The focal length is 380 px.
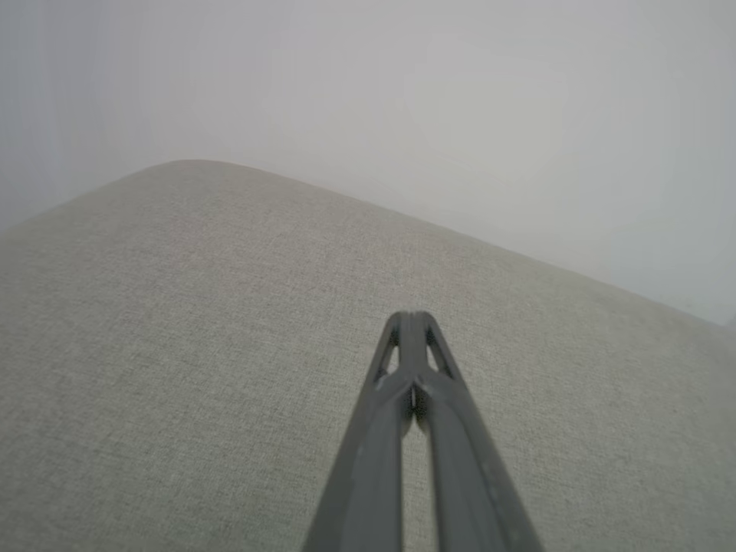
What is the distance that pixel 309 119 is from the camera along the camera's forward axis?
0.621 meters

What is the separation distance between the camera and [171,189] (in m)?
0.416

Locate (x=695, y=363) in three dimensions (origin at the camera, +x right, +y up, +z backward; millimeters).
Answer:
(294, -80, -302)

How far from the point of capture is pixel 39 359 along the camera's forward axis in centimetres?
21.8

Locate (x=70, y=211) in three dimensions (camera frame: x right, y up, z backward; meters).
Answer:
(-0.254, 0.056, -0.345)

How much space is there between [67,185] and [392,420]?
93.0cm

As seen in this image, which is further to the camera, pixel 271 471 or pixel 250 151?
pixel 250 151

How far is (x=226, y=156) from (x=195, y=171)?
0.732 feet

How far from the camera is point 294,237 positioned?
1.214 feet

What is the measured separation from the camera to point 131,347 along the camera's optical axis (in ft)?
0.770

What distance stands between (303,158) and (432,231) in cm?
32.9

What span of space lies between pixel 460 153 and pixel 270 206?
0.347 metres

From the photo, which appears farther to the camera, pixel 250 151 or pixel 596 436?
pixel 250 151

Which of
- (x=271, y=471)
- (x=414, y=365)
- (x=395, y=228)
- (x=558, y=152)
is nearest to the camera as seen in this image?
(x=414, y=365)

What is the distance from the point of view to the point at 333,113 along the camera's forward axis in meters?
0.610

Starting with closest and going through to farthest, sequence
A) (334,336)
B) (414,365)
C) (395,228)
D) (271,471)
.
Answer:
(414,365) → (271,471) → (334,336) → (395,228)

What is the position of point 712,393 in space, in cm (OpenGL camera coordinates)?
(28.3, -9.8, -27.4)

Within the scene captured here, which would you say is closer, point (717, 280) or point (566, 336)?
point (566, 336)

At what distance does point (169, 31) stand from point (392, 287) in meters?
0.561

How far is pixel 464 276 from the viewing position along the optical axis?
14.10 inches

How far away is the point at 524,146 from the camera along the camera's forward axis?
1.922ft

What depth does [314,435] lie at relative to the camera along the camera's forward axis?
0.699 ft

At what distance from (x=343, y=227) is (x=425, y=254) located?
0.307ft
